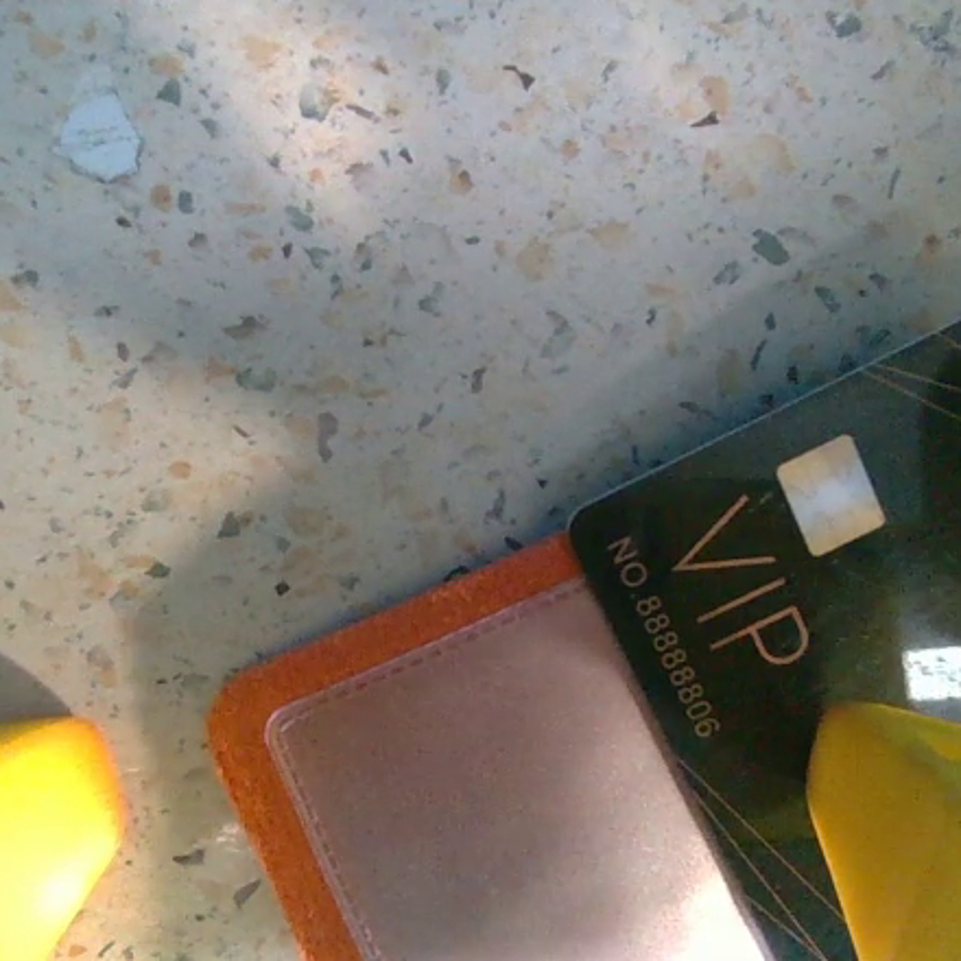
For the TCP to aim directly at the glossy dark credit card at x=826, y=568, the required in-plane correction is 0.042 metres right and 0.017 metres up.
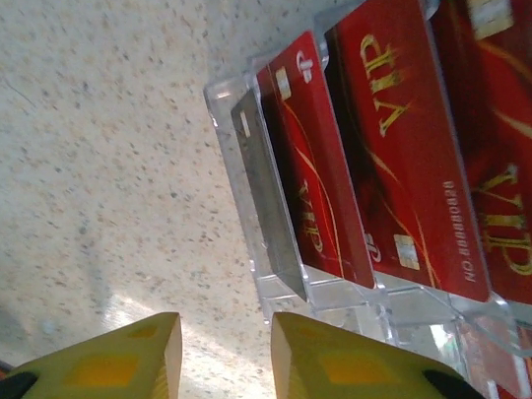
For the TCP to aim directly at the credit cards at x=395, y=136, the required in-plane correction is 0.049 metres right and 0.036 metres up.
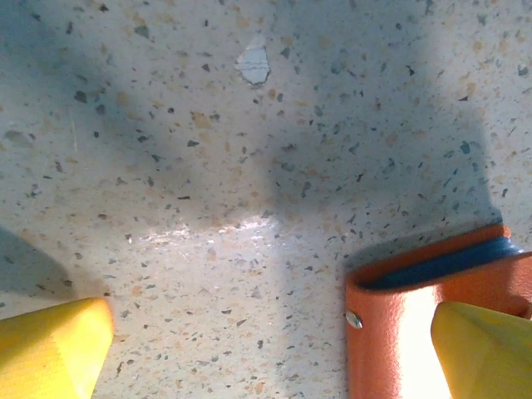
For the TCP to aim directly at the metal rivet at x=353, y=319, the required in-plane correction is 0.029 metres right and 0.017 metres down.
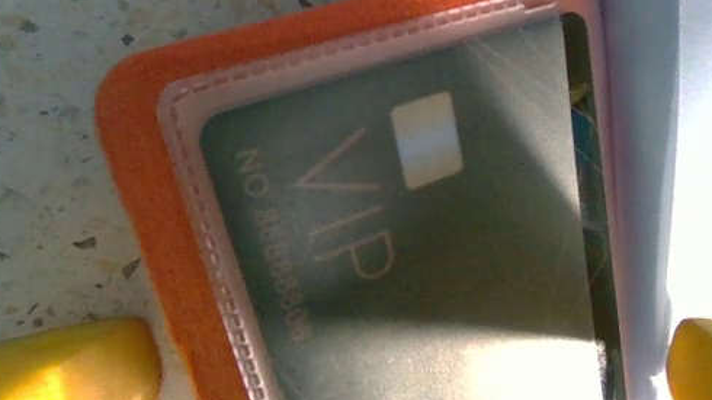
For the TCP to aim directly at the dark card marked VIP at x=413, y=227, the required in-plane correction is 0.001 metres right and 0.028 metres up.
